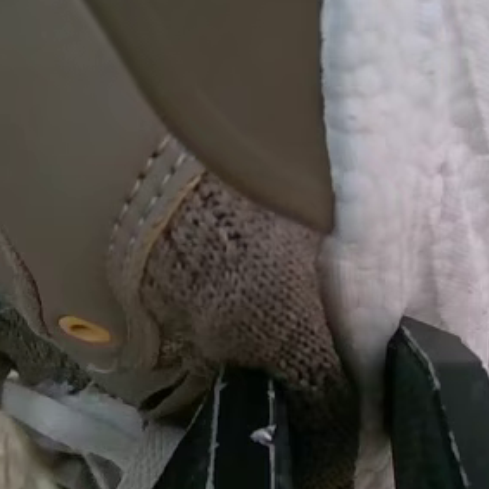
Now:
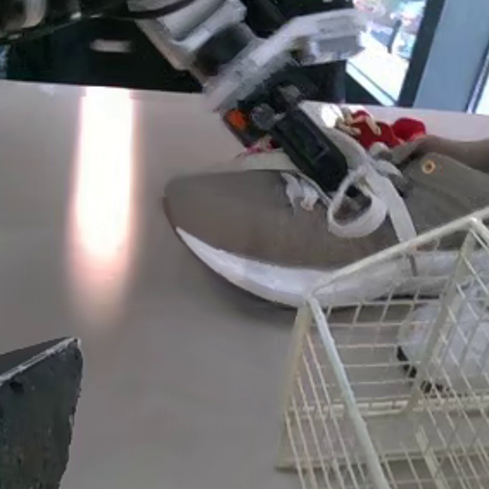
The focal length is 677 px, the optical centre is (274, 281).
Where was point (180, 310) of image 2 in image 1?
out of view
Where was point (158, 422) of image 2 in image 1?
out of view
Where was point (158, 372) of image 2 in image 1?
out of view
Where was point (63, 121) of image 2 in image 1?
out of view
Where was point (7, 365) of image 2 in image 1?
on the gripper
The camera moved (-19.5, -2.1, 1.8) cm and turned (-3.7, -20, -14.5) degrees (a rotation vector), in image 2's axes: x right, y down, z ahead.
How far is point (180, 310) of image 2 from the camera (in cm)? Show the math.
Same point in image 1: out of view, so can't triangulate
Depth ≈ 41.2 cm
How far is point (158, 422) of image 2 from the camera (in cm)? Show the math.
Same point in image 1: out of view, so can't triangulate
Depth ≈ 34.2 cm
